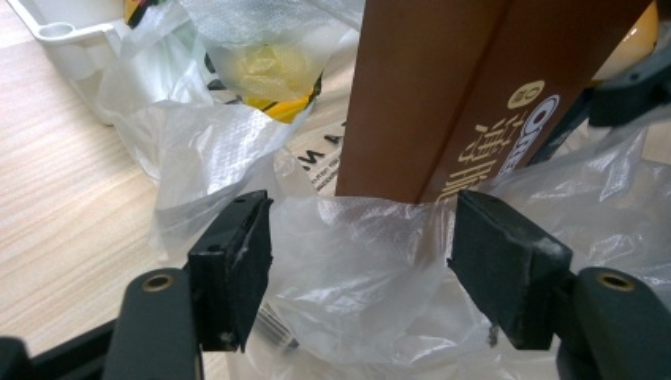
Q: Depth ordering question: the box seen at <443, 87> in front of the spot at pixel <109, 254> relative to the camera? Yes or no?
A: Yes
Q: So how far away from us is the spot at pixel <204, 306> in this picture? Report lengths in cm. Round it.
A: Along the camera's viewing axis, the spot at pixel <204, 306> is 7 cm out.
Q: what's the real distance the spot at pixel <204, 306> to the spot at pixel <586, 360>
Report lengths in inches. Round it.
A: From the spot at pixel <204, 306> to the spot at pixel <586, 360> it is 3 in.
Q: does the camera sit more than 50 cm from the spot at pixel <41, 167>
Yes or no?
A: No
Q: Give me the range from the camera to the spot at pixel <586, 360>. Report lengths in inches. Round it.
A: In camera coordinates, the spot at pixel <586, 360> has a depth of 2 in.
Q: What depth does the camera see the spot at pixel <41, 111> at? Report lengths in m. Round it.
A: The z-distance from the camera to the spot at pixel <41, 111> is 0.26 m.
